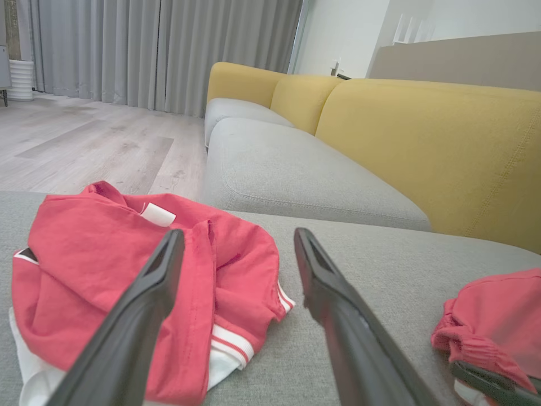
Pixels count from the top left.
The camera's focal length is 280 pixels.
- the point at (x=110, y=82) z distance from camera: 3.0 metres.
- closest to lens, the point at (x=392, y=282) or the point at (x=42, y=109): The point at (x=392, y=282).
- lens-to-point at (x=293, y=21) distance: 3.2 metres.
- the point at (x=15, y=128) z distance from camera: 1.6 metres.
- 3D distance between the point at (x=392, y=282) and the point at (x=110, y=82): 3.6 metres.
